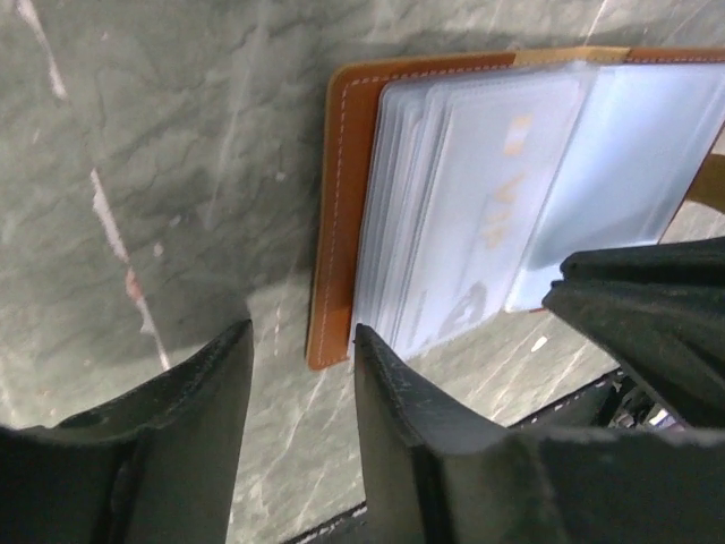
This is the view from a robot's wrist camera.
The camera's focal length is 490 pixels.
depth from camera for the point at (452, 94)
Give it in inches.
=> 4.8
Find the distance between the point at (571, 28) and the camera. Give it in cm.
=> 14.8
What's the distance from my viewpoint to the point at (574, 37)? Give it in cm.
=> 15.1
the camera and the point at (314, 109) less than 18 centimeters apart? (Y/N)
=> Y
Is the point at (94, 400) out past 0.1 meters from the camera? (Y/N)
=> Y
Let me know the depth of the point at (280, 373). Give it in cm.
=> 17.1
